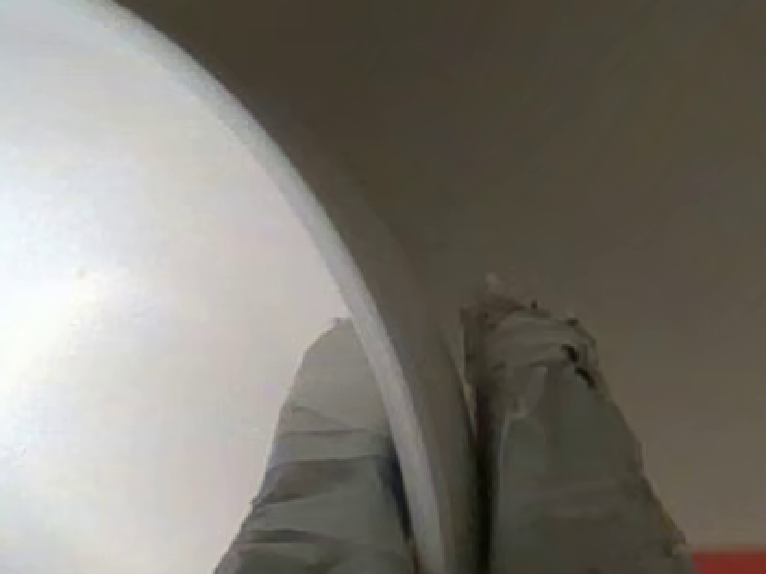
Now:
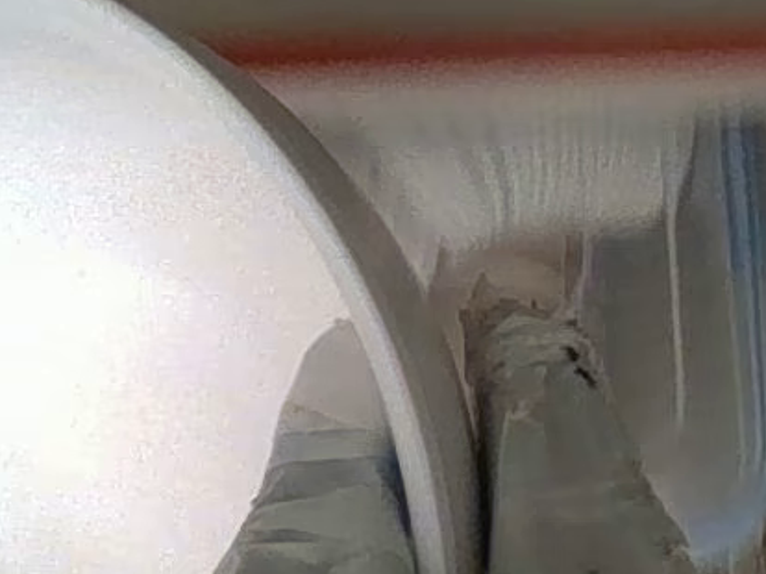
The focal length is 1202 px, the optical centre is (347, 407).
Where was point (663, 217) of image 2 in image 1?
hidden
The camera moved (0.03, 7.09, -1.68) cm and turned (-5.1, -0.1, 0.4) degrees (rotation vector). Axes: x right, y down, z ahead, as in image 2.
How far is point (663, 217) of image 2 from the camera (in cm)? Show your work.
Match in image 1: hidden, so can't triangulate
Depth ≈ 45.4 cm
